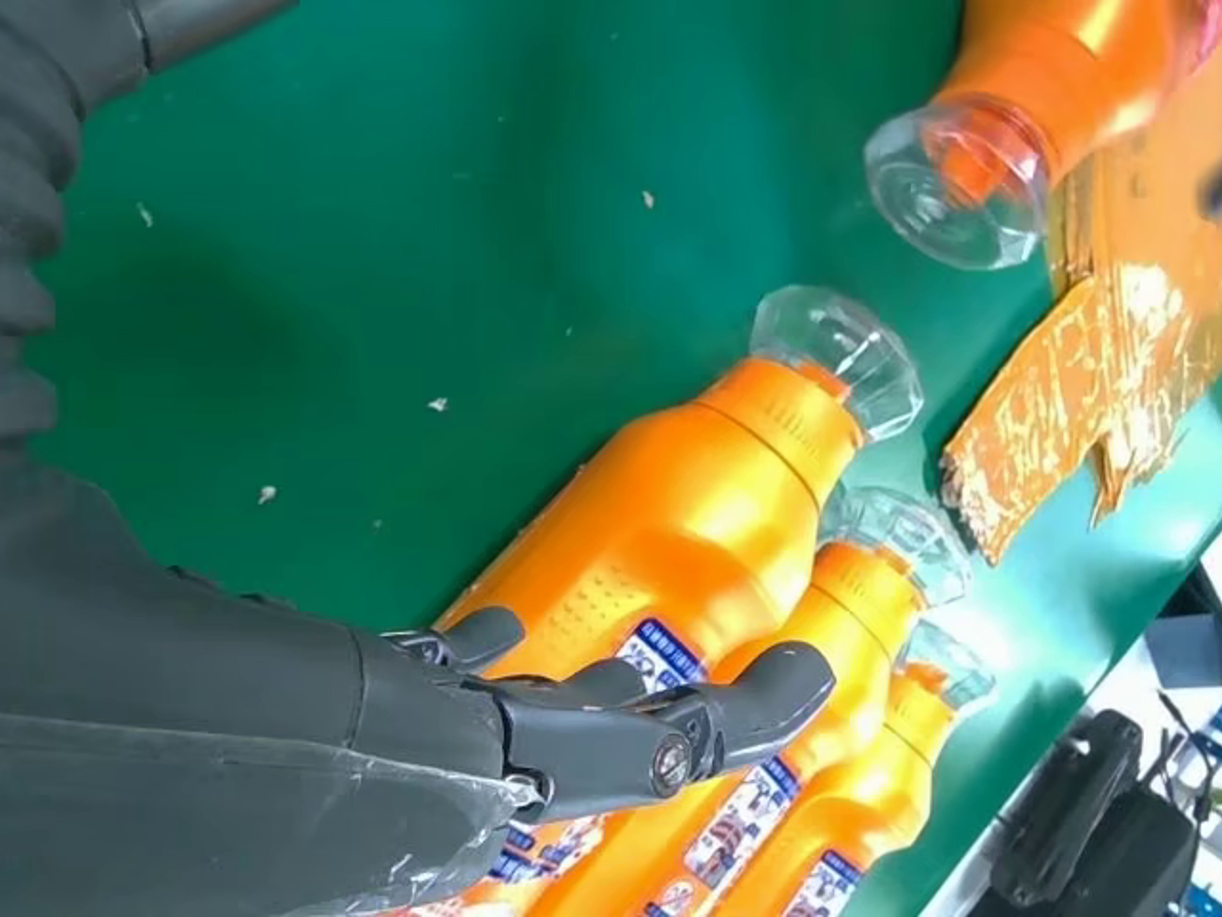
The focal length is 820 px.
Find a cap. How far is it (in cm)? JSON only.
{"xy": [820, 335], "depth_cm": 26.3}
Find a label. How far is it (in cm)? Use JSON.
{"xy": [831, 883], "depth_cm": 37.5}
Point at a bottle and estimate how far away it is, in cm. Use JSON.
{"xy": [860, 812], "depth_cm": 37.7}
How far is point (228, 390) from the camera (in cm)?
20.3
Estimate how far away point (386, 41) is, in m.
0.193
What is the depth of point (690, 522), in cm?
22.7
